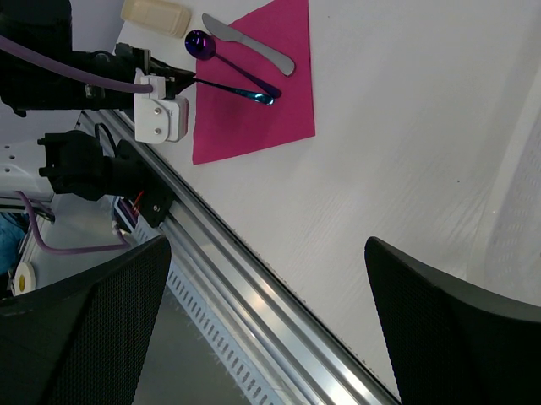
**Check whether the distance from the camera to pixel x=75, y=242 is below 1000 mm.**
yes

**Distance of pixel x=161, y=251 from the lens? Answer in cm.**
13.6 cm or so.

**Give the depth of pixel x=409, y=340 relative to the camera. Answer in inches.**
About 4.0 in.

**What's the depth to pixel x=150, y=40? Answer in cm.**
Close to 60.7 cm.

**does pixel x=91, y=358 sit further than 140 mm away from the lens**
no

